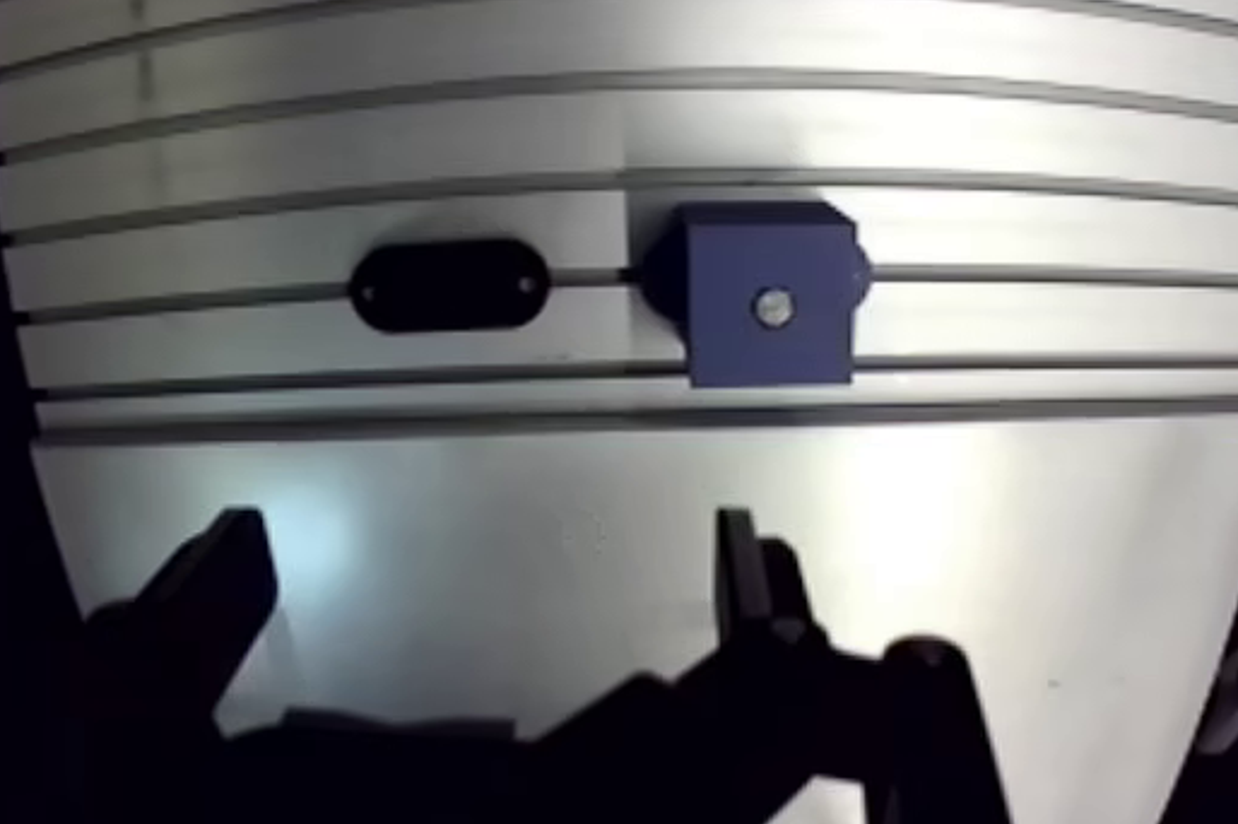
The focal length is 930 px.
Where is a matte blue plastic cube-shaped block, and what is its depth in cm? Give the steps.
Location: (759, 249)
Edges: (682, 295), (861, 295)
Span in pixels = 861 - 682 = 179 px
Physical span ≈ 8.0 cm
Depth = focal length × physical span / span in pixels = 930 × 8.0 / 179 = 41.6 cm
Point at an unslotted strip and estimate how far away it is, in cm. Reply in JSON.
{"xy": [615, 133], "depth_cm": 44.2}
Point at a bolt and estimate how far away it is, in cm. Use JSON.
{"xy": [771, 304], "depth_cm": 40.3}
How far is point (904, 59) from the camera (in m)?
0.43
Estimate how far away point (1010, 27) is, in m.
0.42
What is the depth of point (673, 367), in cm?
49.5
